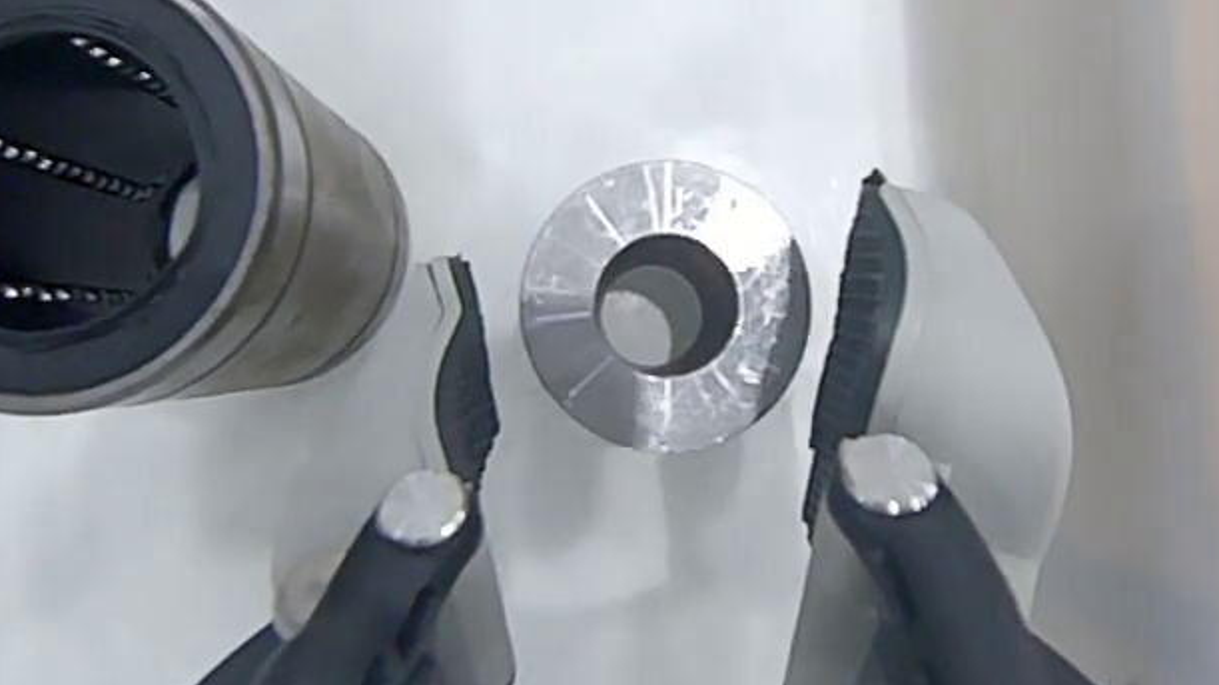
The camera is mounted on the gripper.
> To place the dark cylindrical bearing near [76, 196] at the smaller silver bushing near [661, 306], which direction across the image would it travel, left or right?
right
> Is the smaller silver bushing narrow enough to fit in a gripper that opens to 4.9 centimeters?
yes
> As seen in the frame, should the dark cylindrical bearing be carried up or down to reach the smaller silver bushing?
down
